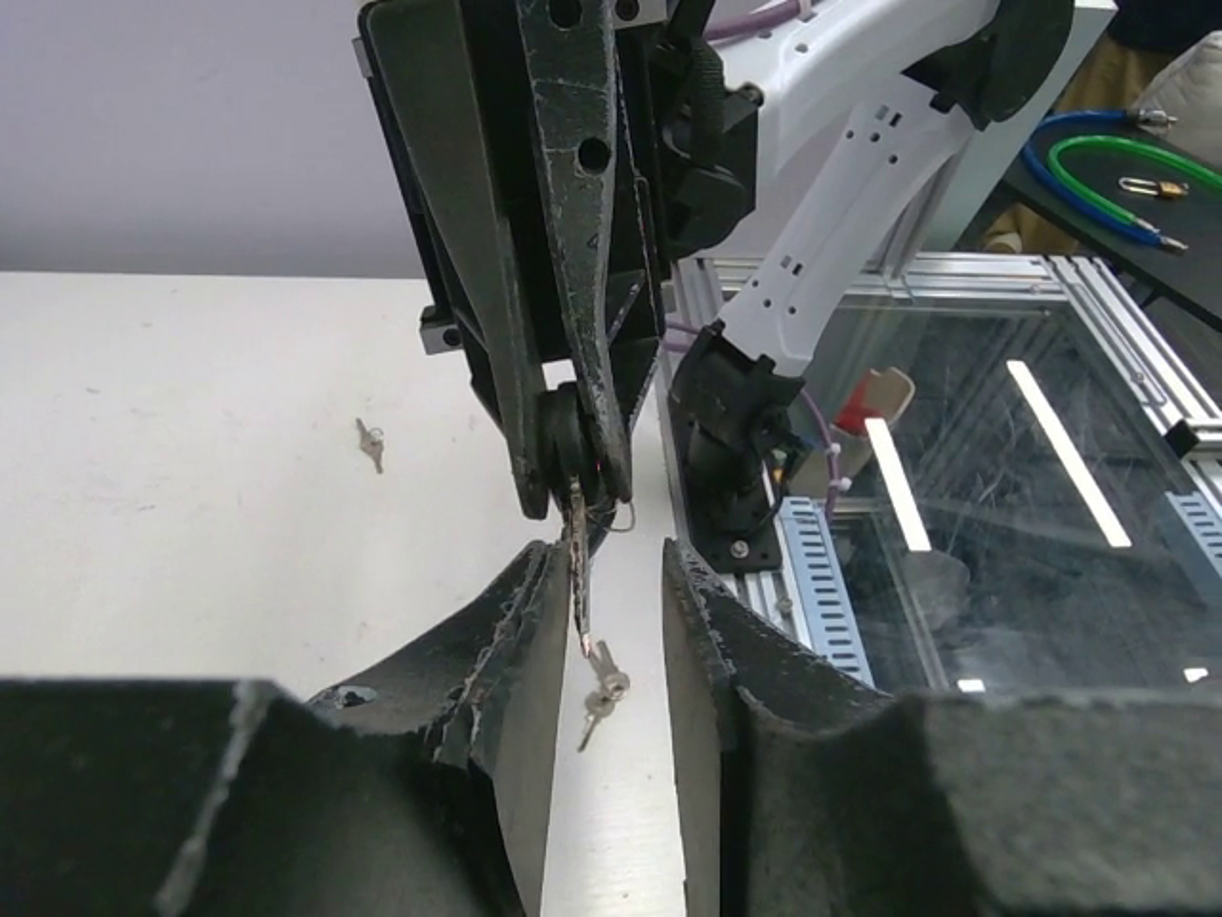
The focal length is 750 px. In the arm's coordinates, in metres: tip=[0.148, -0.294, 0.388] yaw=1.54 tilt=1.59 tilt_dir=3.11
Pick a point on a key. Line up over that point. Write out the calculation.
Key: pixel (600, 705)
Going straight down, the gripper lands at: (574, 916)
Offset right in the image ~ 0.012 m
Offset up in the image ~ 0.126 m
Image right, in the arm's axes = (cos(yaw), sin(yaw)) = (cos(1.54), sin(1.54)) = (0.031, 1.000)
Image up, in the arm's axes = (-sin(yaw), cos(yaw)) = (-1.000, 0.031)
Move = offset right * image right + offset up * image up = 0.012 * (0.031, 1.000) + 0.126 * (-1.000, 0.031) = (-0.126, 0.016) m
Goal = tip + move = (0.148, -0.294) + (-0.126, 0.016) = (0.022, -0.278) m
Distance to move = sqrt((-0.126)**2 + 0.016**2) = 0.127 m
Lined up already (within 0.02 m)? 0.127 >= 0.02, so no
